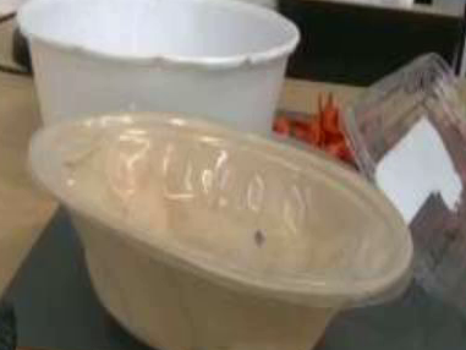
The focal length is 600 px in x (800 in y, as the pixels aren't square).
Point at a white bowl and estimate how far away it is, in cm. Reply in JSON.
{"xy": [218, 69], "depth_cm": 38.0}
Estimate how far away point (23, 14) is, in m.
0.440
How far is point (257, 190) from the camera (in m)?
0.344
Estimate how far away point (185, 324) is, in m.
0.271
